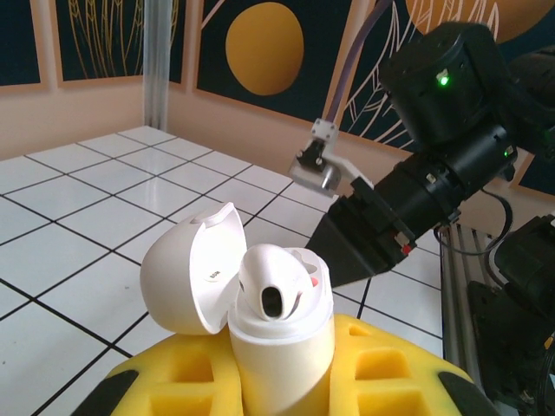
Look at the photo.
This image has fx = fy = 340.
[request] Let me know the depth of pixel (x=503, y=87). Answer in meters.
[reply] 0.237 m.
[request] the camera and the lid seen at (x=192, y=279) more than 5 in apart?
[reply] no
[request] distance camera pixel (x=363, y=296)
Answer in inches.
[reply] Estimated at 17.3 in.
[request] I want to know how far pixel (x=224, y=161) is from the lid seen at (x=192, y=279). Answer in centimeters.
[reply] Looks like 68.4 cm.
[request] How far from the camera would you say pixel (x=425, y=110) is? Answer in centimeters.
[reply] Roughly 23.7 cm from the viewpoint.
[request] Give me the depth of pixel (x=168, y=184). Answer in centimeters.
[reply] Around 59.6 cm.
